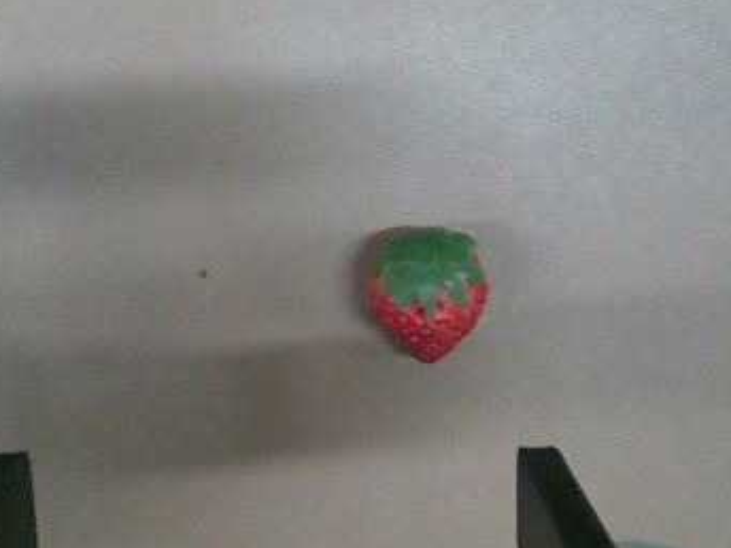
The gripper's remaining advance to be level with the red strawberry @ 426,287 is 54 mm.
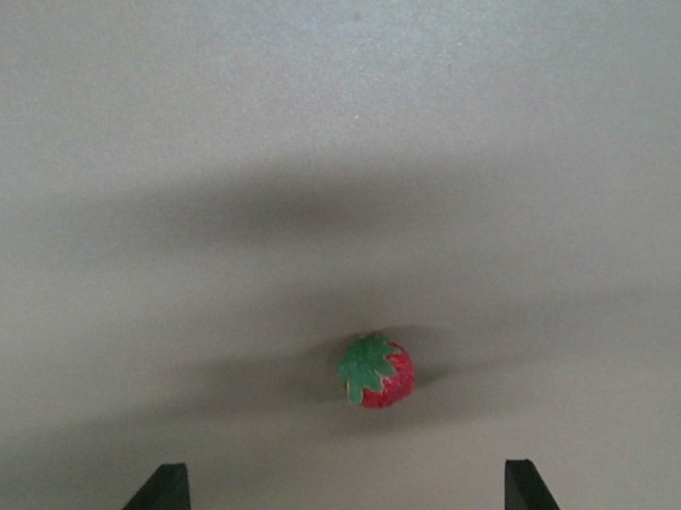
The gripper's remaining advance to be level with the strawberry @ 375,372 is 67 mm.
